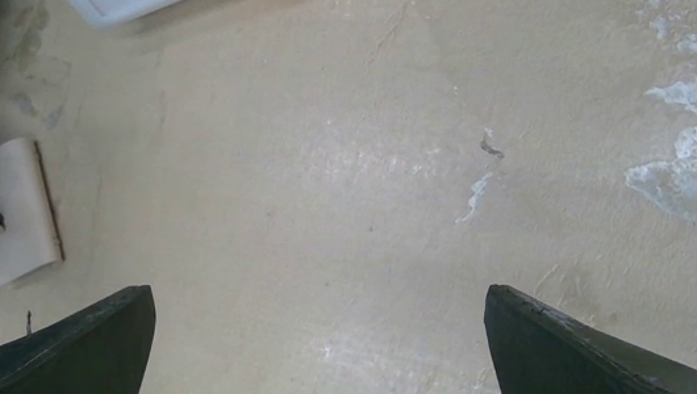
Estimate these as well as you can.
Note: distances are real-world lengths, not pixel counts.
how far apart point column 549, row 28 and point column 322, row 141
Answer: 5.2 inches
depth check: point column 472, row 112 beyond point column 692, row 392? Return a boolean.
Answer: true
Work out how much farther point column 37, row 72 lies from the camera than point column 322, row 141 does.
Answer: 4.9 inches
